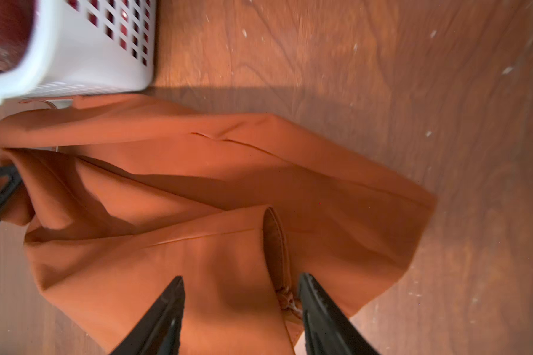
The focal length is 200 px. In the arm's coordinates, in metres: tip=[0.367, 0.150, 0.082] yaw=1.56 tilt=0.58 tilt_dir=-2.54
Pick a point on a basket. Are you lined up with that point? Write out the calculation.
Basket: at (70, 61)
Where the gripper would land: (279, 242)
Gap right in the picture ≈ -0.119 m
Gap up in the picture ≈ 0.119 m
Picture right, in the arm's axes = (cos(yaw), sin(yaw)) = (cos(1.56), sin(1.56)) = (0.011, 1.000)
Picture up, in the arm's axes = (-sin(yaw), cos(yaw)) = (-1.000, 0.011)
Move = gap right × picture right + gap up × picture up = -0.119 × (0.011, 1.000) + 0.119 × (-1.000, 0.011) = (-0.120, -0.118) m
Goal = tip + move = (0.367, 0.150) + (-0.120, -0.118) = (0.247, 0.032) m
Length of the move = √((-0.120)² + (-0.118)²) = 0.168 m
Lined up (within 0.02 m)? 0.168 ≥ 0.02, so no
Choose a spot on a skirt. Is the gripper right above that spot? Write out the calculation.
Skirt: at (216, 172)
Where the gripper would land: (279, 242)
Gap right in the picture ≈ -0.056 m
Gap up in the picture ≈ 0.053 m
Picture right, in the arm's axes = (cos(yaw), sin(yaw)) = (cos(1.56), sin(1.56)) = (0.011, 1.000)
Picture up, in the arm's axes = (-sin(yaw), cos(yaw)) = (-1.000, 0.011)
Move = gap right × picture right + gap up × picture up = -0.056 × (0.011, 1.000) + 0.053 × (-1.000, 0.011) = (-0.054, -0.055) m
Goal = tip + move = (0.367, 0.150) + (-0.054, -0.055) = (0.313, 0.095) m
Length of the move = √((-0.054)² + (-0.055)²) = 0.077 m
Lined up (within 0.02 m)? 0.077 ≥ 0.02, so no
